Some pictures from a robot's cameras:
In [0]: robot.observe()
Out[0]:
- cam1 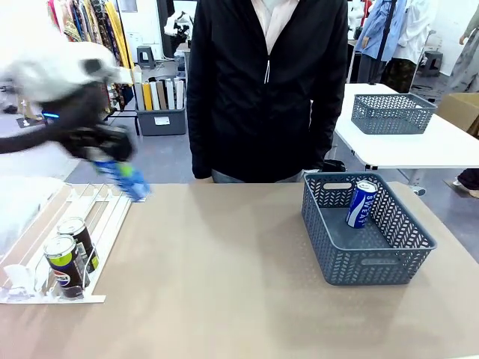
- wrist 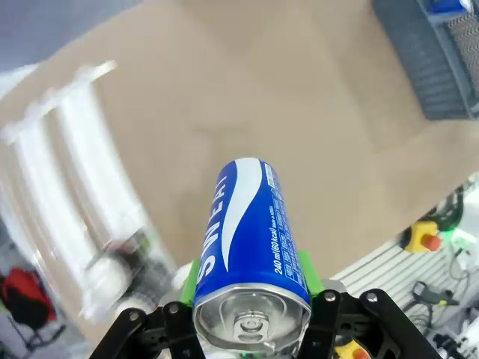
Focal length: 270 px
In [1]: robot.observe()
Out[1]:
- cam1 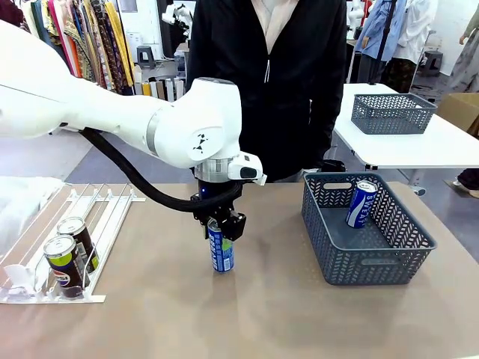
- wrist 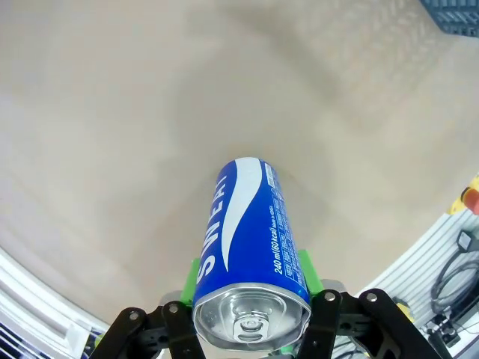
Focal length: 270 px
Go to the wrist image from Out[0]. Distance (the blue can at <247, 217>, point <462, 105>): 0.43 meters
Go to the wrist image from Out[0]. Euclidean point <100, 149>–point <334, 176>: 0.38 meters
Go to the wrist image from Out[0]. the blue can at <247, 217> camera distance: 0.13 meters
